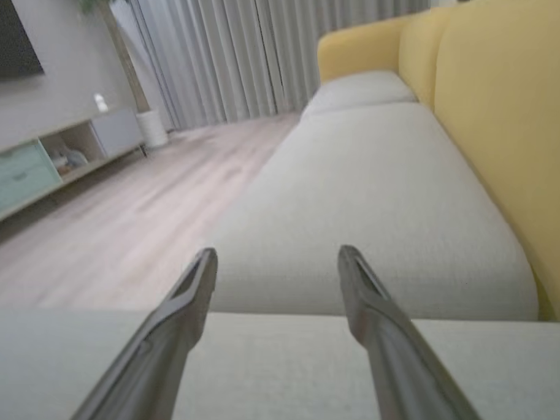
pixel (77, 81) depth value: 2.68 metres.
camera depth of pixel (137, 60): 3.42 metres.
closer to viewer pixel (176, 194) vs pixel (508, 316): Pixel (508, 316).
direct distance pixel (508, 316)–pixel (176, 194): 1.79 metres.
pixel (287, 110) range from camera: 3.54 metres.
